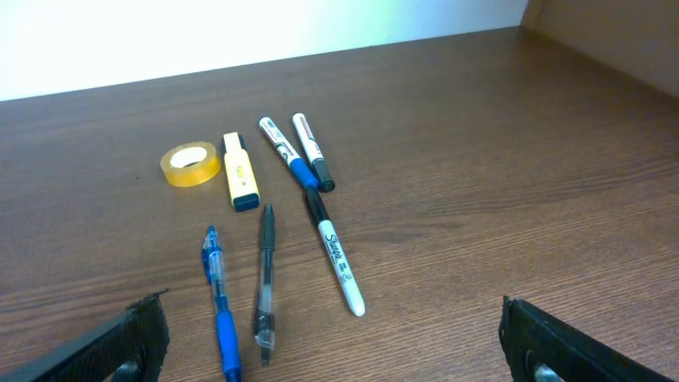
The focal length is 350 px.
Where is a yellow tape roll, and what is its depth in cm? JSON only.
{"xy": [189, 163], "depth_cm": 36.1}
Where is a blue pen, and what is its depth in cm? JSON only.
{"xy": [213, 256], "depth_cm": 27.6}
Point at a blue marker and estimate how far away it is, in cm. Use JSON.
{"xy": [300, 170], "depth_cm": 34.2}
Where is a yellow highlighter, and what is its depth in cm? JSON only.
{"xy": [244, 191], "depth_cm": 32.2}
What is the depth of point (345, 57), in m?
0.579
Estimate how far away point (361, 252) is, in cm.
28.3
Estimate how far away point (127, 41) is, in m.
0.509
